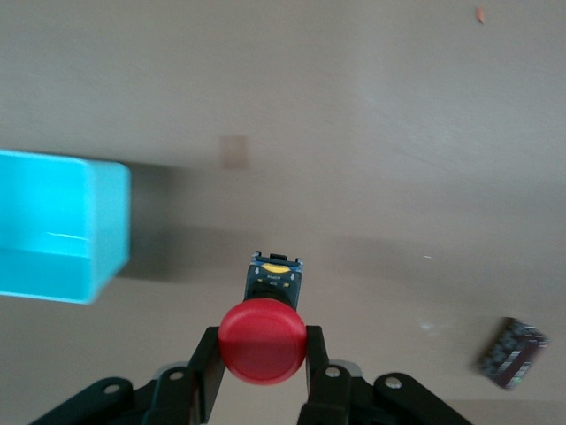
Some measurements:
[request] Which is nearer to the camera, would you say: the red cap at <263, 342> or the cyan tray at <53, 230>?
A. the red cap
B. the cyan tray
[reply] A
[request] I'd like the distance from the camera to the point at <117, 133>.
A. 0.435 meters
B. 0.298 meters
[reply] B
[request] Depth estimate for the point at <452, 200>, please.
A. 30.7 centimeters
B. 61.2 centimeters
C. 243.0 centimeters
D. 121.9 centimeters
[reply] A
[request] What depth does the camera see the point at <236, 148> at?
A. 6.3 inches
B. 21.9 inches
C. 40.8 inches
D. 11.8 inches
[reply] D
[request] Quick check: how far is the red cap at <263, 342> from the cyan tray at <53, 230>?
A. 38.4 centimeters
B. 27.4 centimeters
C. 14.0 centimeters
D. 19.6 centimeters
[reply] B
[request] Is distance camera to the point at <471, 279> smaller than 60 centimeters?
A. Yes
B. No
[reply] A
